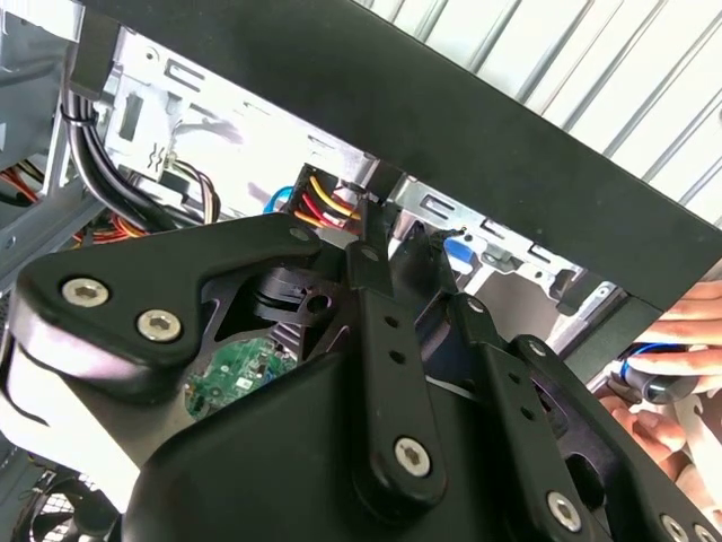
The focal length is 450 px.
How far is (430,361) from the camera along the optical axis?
0.416 feet

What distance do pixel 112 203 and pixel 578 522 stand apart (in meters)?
0.22

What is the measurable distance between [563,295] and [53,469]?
0.41 meters

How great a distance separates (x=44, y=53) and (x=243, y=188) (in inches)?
5.43

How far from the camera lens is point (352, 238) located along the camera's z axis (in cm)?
13.5

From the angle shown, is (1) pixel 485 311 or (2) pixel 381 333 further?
(1) pixel 485 311

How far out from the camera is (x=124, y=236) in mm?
299

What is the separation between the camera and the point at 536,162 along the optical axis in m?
0.14

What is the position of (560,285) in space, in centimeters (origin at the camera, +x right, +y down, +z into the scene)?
(8.2, 0.7, 18.3)

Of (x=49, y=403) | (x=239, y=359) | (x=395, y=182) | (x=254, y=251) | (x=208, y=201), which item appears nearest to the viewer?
(x=49, y=403)

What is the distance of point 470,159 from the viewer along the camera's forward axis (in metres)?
0.14

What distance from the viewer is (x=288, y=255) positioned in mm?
105

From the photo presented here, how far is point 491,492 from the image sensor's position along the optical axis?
7.4 cm

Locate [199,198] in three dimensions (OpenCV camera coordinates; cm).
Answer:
(-12.0, -5.2, 33.2)

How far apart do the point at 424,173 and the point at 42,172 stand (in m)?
0.28

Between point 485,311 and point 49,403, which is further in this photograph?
point 485,311

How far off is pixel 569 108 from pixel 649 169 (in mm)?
84

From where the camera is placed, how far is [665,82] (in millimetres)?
298

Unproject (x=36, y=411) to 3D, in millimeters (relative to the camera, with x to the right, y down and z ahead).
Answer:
(-54, 24, 74)

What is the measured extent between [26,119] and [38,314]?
260 mm

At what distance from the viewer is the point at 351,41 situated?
0.417ft

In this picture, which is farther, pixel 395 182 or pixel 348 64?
pixel 395 182

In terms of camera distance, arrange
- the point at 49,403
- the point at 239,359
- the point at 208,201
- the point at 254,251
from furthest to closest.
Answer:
the point at 239,359 → the point at 208,201 → the point at 254,251 → the point at 49,403
